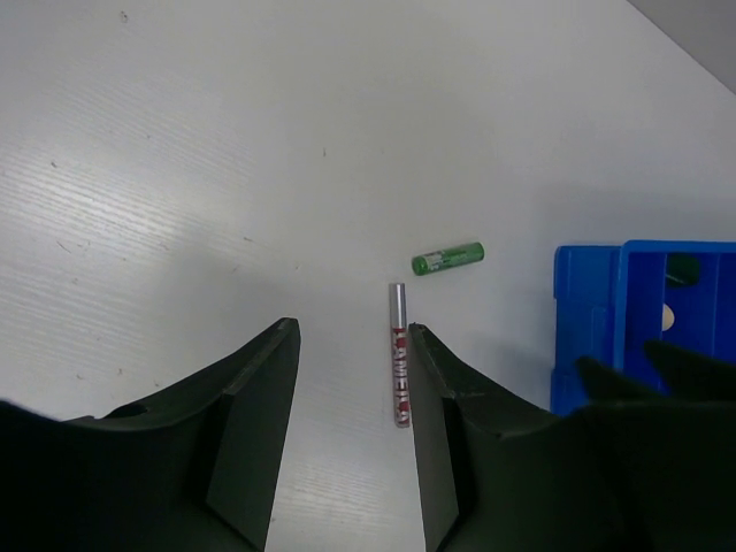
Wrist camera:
Q: How far away from the fingertips is the green tube, in cm?
A: roughly 28.4 cm
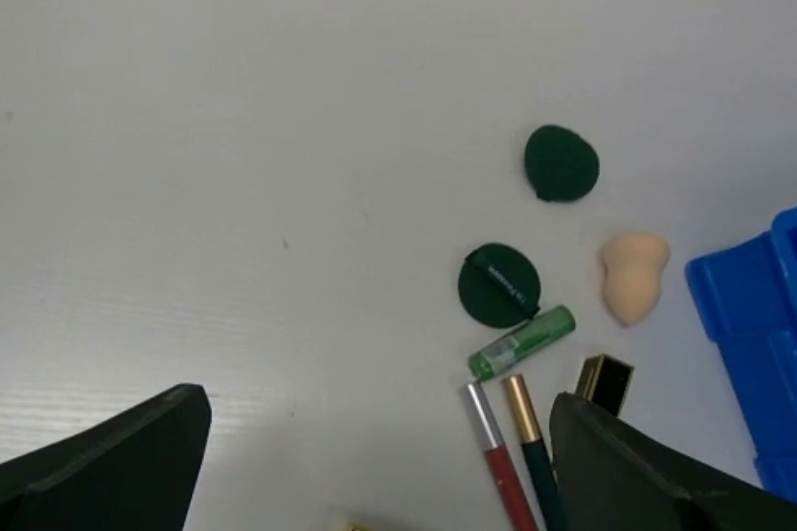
Q: How far away from the fingertips is the black-gold lipstick tube, in cm?
A: roughly 24.1 cm
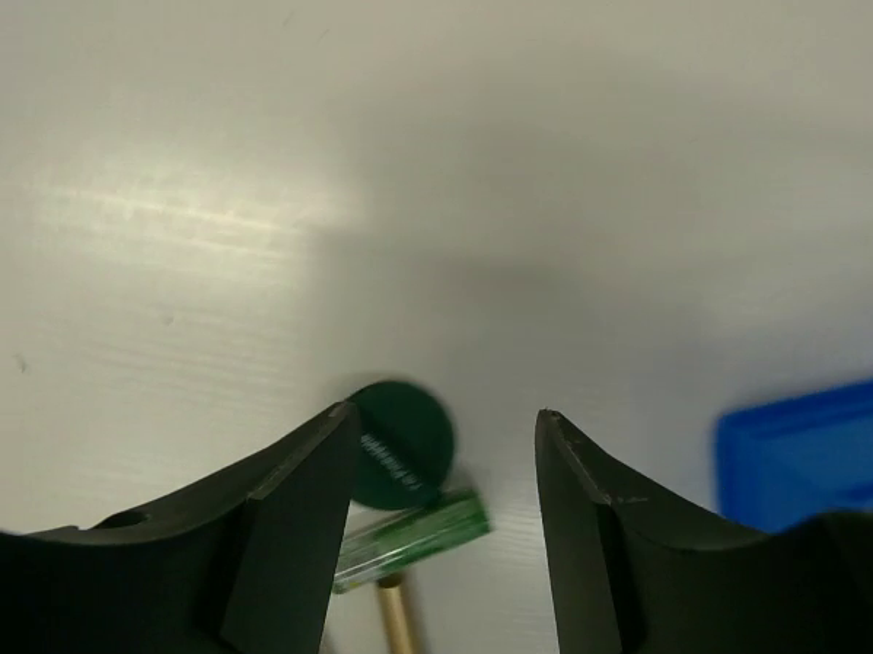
Q: How far away from the fingertips is the blue tray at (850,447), in cm?
A: roughly 15.1 cm
